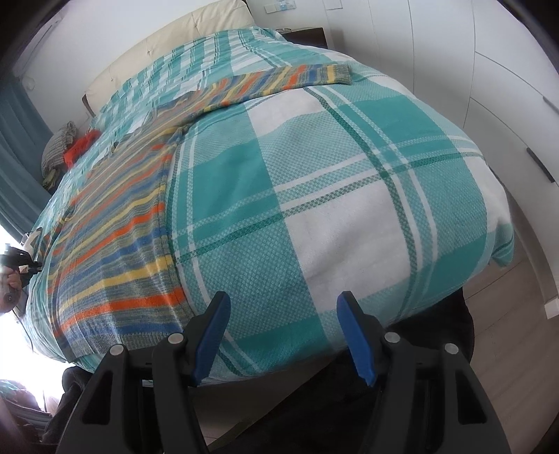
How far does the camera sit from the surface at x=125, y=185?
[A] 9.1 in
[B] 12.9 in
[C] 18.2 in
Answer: [A] 9.1 in
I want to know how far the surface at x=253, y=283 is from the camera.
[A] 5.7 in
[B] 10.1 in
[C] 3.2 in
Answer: [A] 5.7 in
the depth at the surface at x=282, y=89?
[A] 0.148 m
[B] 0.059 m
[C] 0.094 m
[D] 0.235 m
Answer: [D] 0.235 m
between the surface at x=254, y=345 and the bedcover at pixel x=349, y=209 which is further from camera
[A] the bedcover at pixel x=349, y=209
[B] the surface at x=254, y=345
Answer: [B] the surface at x=254, y=345
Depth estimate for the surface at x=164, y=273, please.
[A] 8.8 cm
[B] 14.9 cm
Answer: [B] 14.9 cm
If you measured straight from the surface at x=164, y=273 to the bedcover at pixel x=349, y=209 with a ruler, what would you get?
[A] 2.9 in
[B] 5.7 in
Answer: [B] 5.7 in
